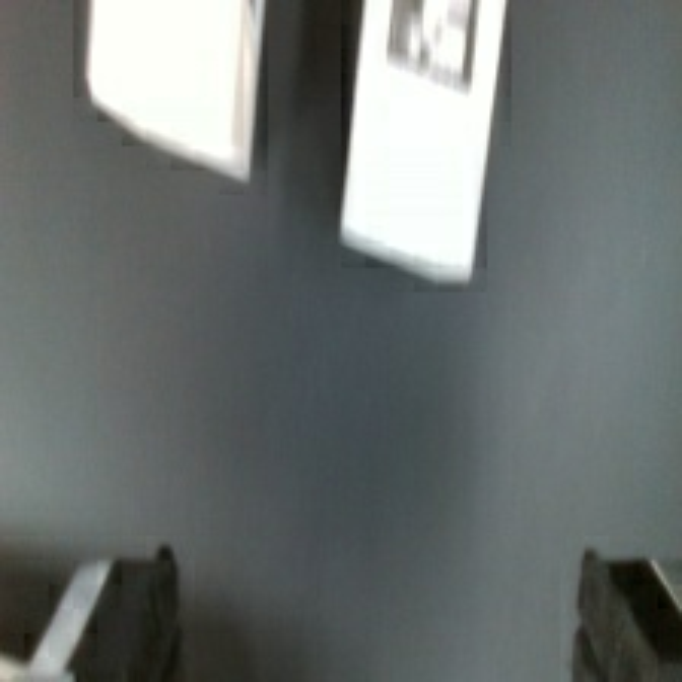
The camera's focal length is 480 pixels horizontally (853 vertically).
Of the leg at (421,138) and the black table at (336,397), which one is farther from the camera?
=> the black table
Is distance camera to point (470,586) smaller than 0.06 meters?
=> no
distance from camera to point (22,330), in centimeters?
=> 13.4 centimeters
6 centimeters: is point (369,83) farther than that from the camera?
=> yes
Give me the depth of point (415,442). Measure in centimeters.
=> 14.4 centimeters
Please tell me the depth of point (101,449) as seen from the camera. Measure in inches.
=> 5.4 inches
